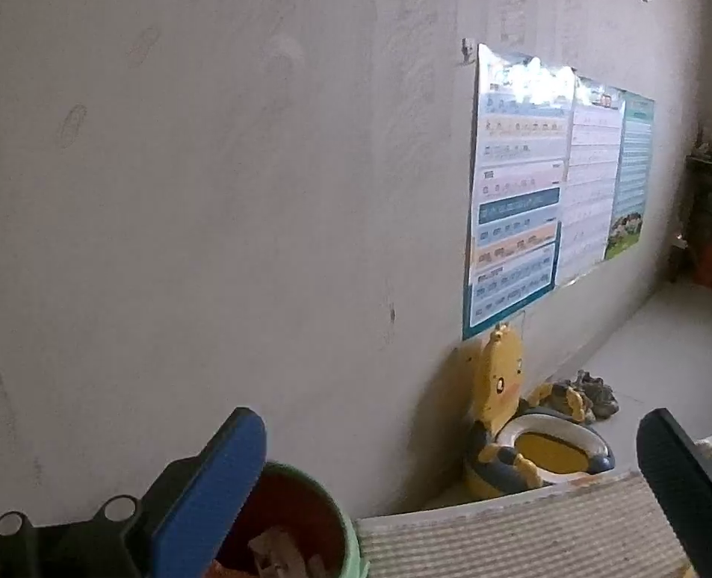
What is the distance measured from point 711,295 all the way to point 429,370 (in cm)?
200.9

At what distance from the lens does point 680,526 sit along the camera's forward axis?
7.0 centimetres

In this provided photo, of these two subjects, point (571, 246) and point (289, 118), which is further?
point (571, 246)

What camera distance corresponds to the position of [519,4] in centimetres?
73.2

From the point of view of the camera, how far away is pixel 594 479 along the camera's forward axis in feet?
1.57

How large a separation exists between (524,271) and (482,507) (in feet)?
2.19

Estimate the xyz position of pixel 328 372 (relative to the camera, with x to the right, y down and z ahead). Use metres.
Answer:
(-0.045, 0.129, 0.711)

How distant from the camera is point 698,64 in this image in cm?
172.8

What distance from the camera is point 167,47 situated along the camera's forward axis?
41.6 cm

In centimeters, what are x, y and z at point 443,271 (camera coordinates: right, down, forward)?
(15.8, -3.2, 82.3)

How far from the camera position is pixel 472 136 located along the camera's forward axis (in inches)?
30.12

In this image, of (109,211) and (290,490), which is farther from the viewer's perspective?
(290,490)

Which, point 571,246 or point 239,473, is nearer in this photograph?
point 239,473

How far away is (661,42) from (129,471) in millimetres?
2015

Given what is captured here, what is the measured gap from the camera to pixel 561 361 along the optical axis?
4.342 feet

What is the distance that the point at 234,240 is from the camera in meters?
0.55

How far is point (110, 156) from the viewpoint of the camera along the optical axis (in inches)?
16.50

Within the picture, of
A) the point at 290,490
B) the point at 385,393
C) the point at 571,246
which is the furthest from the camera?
the point at 571,246

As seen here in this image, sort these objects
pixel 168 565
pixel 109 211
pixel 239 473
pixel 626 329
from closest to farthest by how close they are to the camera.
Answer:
pixel 168 565, pixel 239 473, pixel 109 211, pixel 626 329

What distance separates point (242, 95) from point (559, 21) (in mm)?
768

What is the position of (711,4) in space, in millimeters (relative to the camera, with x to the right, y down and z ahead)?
(1969, -1726, 1689)

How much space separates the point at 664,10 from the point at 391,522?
75.76 inches

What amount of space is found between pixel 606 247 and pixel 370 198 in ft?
3.43
